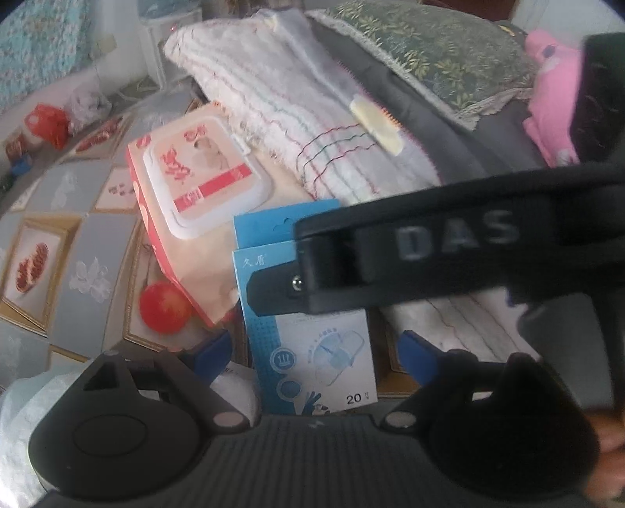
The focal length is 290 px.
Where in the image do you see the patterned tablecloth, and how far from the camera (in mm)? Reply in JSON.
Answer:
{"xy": [78, 234], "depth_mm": 225}

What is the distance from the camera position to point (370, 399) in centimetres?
16.9

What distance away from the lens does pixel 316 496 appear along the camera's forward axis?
0.040 meters

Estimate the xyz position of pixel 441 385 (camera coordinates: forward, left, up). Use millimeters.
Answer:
(76, -37, -34)

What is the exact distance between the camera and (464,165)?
0.636 ft

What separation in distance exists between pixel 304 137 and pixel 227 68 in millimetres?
123

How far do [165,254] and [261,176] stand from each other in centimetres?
8.0

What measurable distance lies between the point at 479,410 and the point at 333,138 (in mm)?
180

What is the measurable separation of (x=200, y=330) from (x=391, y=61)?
0.351 metres

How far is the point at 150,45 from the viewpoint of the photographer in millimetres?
891

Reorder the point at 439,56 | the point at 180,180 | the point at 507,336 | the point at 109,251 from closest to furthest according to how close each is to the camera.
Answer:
the point at 507,336
the point at 180,180
the point at 109,251
the point at 439,56

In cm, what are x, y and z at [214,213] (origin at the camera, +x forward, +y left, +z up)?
(17.2, 6.2, 3.5)

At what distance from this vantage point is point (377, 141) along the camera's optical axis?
0.194 meters

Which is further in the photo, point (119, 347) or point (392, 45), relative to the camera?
point (392, 45)

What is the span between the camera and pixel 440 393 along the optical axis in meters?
0.073

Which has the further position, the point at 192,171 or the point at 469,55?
the point at 469,55

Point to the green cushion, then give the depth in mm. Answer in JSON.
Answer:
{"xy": [429, 54], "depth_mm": 276}

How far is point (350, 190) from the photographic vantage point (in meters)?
0.179

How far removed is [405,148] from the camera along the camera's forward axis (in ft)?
0.622
